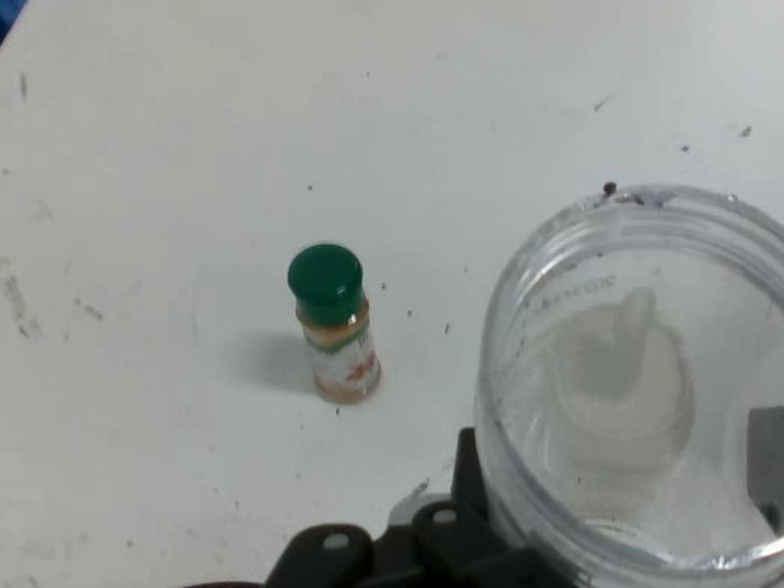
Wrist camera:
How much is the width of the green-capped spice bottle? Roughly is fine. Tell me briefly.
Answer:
Maybe 3 cm.
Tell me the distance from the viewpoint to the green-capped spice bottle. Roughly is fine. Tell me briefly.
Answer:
44 cm, roughly.
